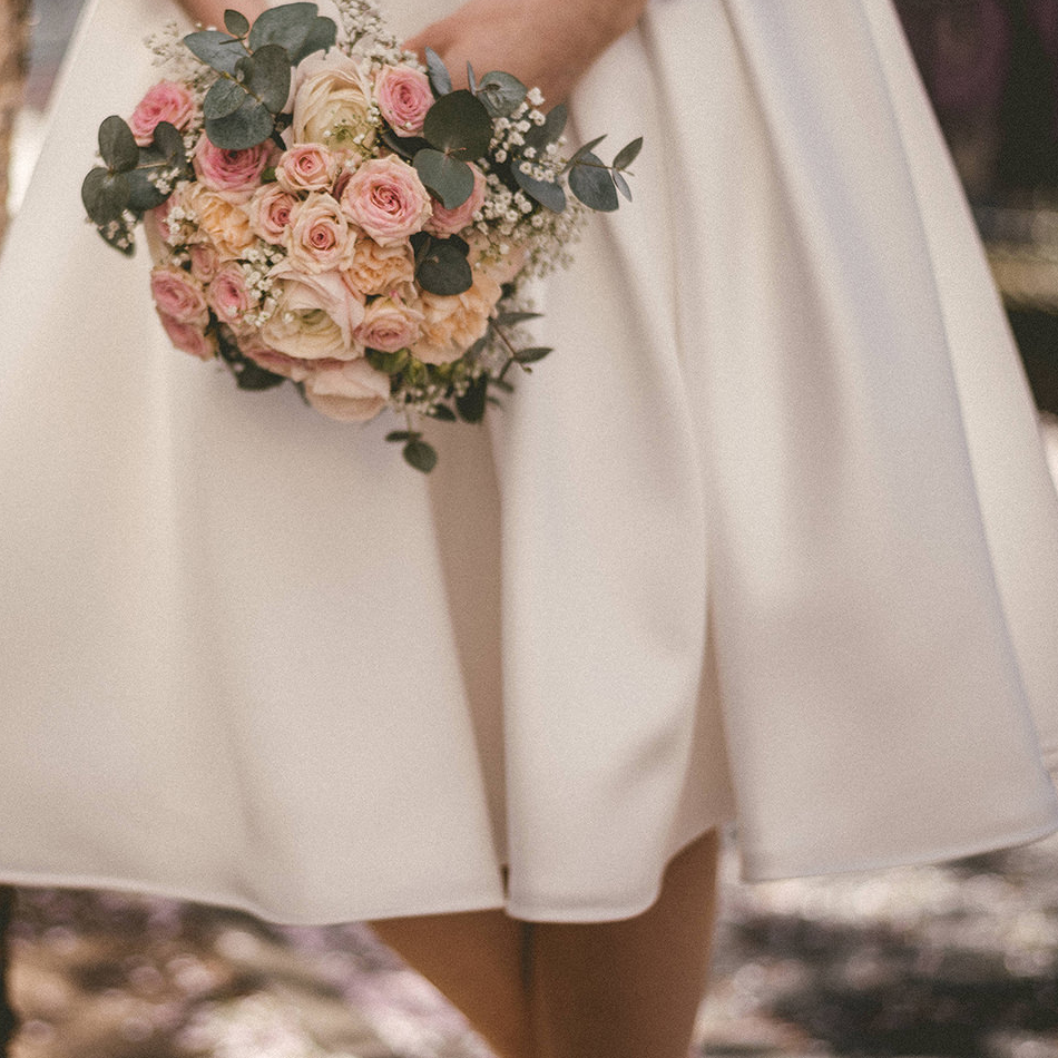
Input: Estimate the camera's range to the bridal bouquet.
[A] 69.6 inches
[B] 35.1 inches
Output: B
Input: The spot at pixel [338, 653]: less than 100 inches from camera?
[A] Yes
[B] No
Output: A
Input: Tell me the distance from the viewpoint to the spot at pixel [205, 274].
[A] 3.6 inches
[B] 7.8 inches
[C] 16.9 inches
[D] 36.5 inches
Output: D
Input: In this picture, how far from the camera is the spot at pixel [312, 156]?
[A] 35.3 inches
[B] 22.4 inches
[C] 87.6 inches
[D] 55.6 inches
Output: A
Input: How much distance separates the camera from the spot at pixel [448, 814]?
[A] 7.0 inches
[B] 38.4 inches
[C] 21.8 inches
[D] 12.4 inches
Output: B
